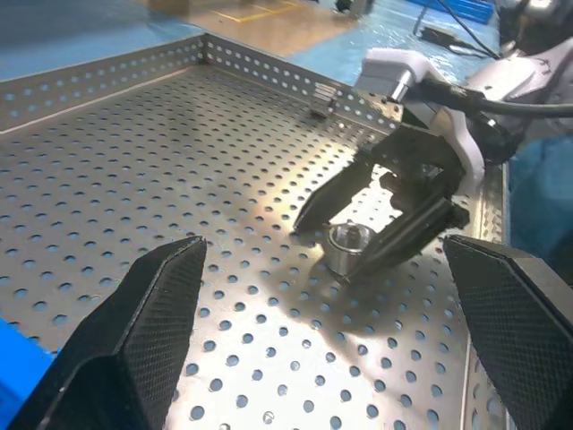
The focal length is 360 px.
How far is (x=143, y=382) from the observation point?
6.3cm

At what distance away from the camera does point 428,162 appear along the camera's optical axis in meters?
0.22

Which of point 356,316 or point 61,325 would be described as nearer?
point 61,325

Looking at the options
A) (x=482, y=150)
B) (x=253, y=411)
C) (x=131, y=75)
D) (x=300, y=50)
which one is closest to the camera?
(x=253, y=411)

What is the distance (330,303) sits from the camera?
8.64 inches

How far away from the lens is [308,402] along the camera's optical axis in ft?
0.57

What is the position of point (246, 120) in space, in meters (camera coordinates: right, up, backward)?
(-0.045, 0.105, -0.382)

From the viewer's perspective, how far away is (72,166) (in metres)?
0.28

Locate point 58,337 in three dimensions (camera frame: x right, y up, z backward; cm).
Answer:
(-11.5, -6.1, -17.4)

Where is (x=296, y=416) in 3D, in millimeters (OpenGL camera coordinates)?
(4, -95, -166)

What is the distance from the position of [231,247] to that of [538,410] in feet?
0.64

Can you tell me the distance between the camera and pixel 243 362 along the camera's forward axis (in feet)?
0.60

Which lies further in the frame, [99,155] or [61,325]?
[99,155]

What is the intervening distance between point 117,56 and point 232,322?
0.31m

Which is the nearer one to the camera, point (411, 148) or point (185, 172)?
point (411, 148)

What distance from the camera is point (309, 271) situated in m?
0.23

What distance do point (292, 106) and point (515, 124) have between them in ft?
0.86

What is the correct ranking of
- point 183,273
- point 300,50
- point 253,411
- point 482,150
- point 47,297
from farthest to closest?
point 300,50, point 482,150, point 47,297, point 253,411, point 183,273

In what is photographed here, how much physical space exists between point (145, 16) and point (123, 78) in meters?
0.30

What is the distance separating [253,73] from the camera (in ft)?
1.51

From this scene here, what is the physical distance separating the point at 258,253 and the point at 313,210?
5.3 cm

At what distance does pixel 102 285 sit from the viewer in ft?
0.66

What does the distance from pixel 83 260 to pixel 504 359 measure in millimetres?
219
